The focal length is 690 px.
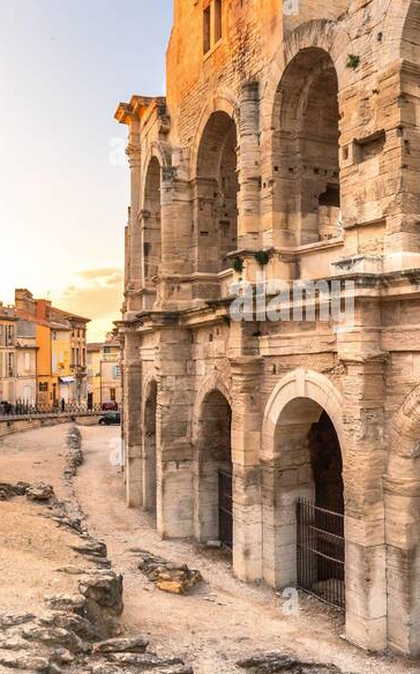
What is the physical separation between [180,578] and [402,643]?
16.4 feet

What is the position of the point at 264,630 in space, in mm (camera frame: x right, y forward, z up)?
(975, 11800, -5133)

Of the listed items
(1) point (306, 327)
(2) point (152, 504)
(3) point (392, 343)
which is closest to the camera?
(3) point (392, 343)

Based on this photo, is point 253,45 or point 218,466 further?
point 218,466

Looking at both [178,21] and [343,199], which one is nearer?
[343,199]

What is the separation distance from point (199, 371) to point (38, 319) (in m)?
47.1

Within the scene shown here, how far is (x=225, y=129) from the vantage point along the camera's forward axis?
18.6 meters

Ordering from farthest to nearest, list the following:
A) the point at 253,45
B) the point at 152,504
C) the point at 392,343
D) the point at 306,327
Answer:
the point at 152,504
the point at 253,45
the point at 306,327
the point at 392,343

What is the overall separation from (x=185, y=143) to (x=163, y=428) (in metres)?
8.00

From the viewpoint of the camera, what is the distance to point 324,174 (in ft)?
48.9

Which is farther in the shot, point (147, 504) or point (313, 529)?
point (147, 504)

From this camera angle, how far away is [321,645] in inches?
442

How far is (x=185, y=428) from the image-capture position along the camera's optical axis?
61.9ft

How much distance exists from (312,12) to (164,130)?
667cm

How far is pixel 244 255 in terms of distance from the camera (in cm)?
1469

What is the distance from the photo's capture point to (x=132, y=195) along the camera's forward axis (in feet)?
83.2

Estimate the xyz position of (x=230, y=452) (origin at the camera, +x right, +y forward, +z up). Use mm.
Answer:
(600, 18824, -3201)

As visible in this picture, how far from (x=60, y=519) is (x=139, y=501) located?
5037mm

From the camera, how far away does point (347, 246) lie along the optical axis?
470 inches

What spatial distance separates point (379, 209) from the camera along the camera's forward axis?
1124 cm

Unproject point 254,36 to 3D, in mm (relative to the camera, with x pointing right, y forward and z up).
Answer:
(1041, 15512, 6693)

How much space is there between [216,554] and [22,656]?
8.88 meters

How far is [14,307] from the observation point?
6110 centimetres
